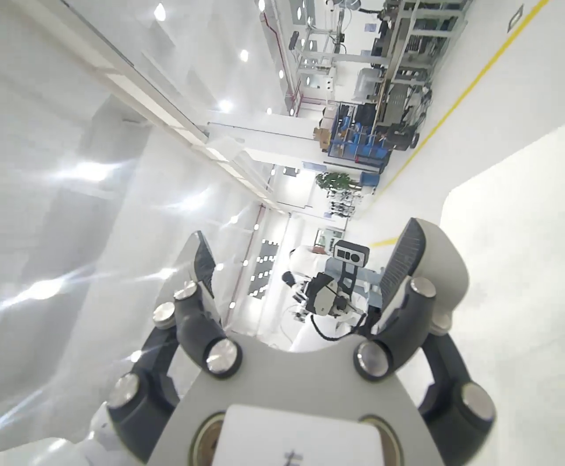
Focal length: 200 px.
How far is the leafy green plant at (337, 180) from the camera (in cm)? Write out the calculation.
Actual size ~ 114.2 cm
Endpoints: (315, 180), (351, 181)
Size in the image = sqrt((351 - 315)**2 + (181 - 180)**2) = 36 px
Depth = focal length * actual size / size in the image = 200 * 114.2 / 36 = 634.4 cm
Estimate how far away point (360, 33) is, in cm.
387.8
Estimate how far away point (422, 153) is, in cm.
296.7
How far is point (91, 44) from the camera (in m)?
2.96
